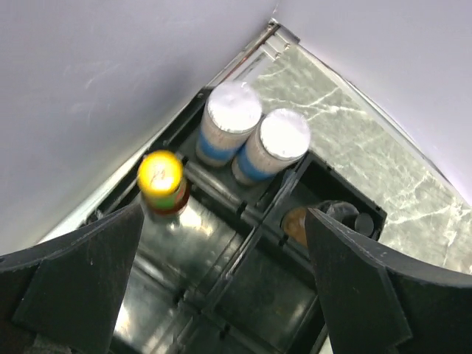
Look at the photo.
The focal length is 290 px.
Operator: Measure the sideways offset of the dark-capped brown jar from the jaws.
[A] right by 9.0 cm
[B] left by 9.0 cm
Robot: A
Operator: From the tips of the fingers, how far forward along the approach axis is the dark-capped brown jar?
[A] 11.9 cm
[B] 34.5 cm
[C] 20.3 cm
Robot: A
Operator: Please estimate how far the yellow cap lies ahead of the gripper tips along its pointing axis.
[A] 10.5 cm
[B] 6.0 cm
Robot: B
Operator: In a straight line, how far is the black divided tray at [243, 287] from the fingertips?
[A] 15.0 cm
[B] 28.8 cm
[C] 55.2 cm
[D] 105.6 cm
Robot: B
Operator: Compute the lateral displacement of the yellow cap from the center of the fingertips.
[A] left by 5.2 cm
[B] right by 5.2 cm
Robot: A
